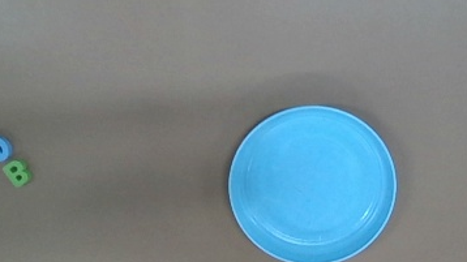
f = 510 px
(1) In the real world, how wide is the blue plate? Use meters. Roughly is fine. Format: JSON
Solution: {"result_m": 0.20}
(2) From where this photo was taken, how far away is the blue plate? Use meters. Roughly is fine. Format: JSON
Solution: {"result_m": 0.62}
